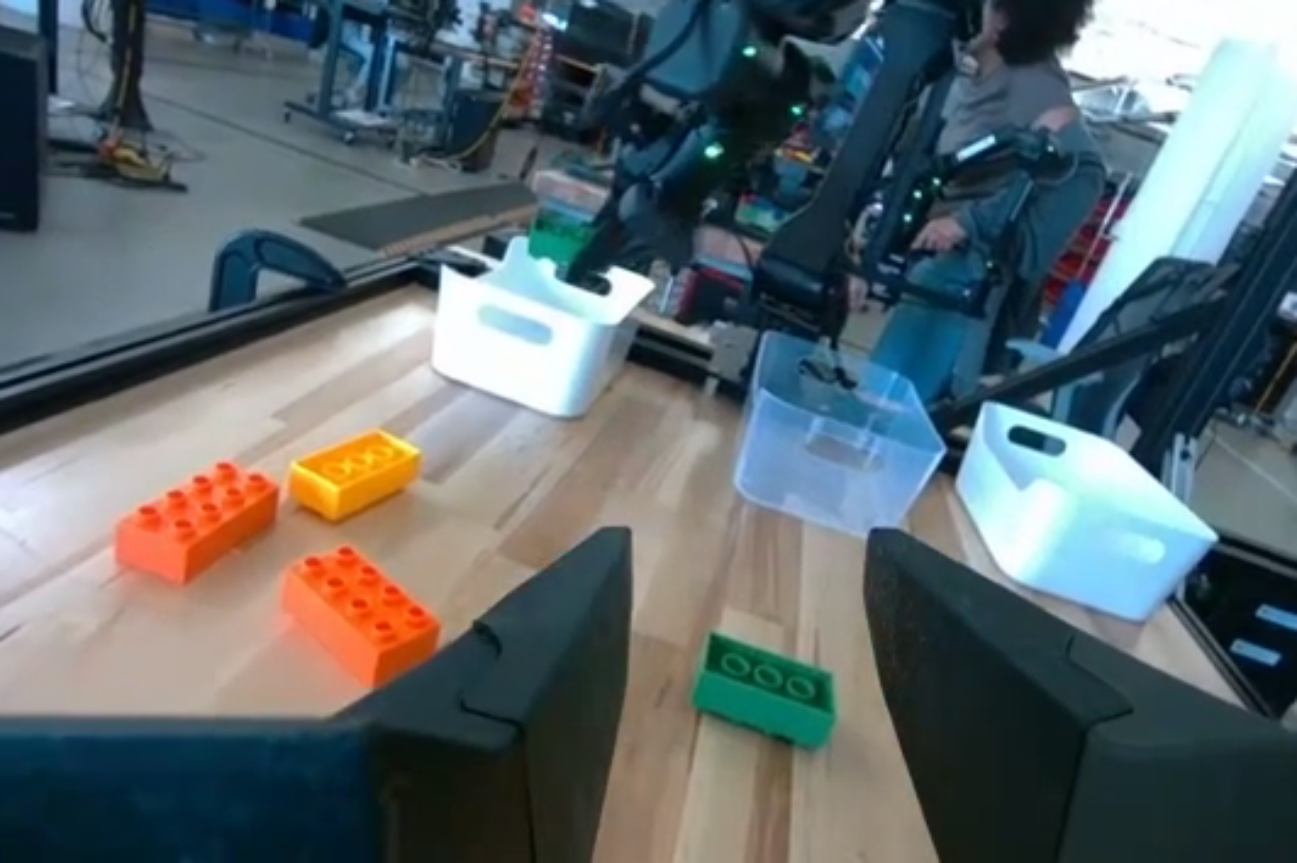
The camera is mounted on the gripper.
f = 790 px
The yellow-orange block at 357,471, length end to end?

approx. 7 cm

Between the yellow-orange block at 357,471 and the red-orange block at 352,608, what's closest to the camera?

the red-orange block

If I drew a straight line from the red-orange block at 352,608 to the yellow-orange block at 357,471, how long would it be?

approx. 11 cm

